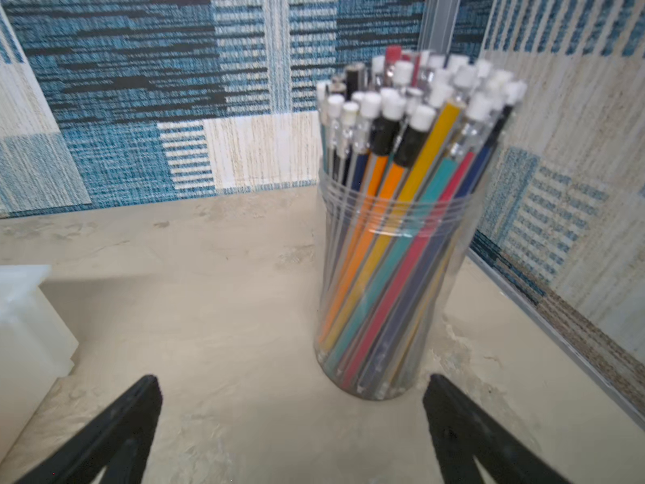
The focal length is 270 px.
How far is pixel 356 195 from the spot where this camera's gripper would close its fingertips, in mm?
79

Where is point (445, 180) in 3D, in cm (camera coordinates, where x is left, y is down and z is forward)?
(-4.6, -2.2, 10.9)

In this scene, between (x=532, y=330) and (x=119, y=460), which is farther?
(x=532, y=330)

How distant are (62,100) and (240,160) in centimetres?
26.2

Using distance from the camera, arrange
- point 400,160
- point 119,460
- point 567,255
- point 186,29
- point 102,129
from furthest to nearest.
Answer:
1. point 102,129
2. point 186,29
3. point 567,255
4. point 400,160
5. point 119,460

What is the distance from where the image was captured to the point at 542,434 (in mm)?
193

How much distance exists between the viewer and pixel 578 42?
0.26 meters

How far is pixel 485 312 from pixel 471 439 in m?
0.22

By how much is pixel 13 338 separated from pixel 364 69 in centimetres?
24.7

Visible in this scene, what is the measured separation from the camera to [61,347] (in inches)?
7.32

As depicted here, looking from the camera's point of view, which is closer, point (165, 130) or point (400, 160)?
point (400, 160)

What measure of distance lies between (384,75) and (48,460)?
0.514ft

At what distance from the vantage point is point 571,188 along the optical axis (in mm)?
286

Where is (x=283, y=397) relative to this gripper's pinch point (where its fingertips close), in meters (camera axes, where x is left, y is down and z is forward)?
(0.018, 0.056, 0.103)

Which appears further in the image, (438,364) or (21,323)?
(438,364)

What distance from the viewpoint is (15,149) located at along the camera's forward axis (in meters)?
0.36

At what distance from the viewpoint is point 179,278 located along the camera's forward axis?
0.28 m

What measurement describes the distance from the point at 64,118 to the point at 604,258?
0.66 meters

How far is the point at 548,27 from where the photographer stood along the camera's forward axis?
286mm

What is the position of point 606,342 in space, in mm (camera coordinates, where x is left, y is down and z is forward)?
(-249, 83, 272)

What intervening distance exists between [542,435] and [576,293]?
0.529 ft

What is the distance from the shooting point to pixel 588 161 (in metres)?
0.27

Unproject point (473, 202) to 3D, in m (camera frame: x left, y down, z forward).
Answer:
(-0.063, -0.016, 0.123)

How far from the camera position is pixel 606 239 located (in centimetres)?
26.5

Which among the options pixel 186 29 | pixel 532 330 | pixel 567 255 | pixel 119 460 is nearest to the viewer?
pixel 119 460

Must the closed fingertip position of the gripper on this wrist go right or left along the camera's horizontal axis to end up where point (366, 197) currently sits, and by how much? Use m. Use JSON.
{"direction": "right", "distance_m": 0.030}

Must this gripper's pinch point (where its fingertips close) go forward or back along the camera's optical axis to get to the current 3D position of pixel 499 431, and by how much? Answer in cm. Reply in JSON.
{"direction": "back", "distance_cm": 2.0}
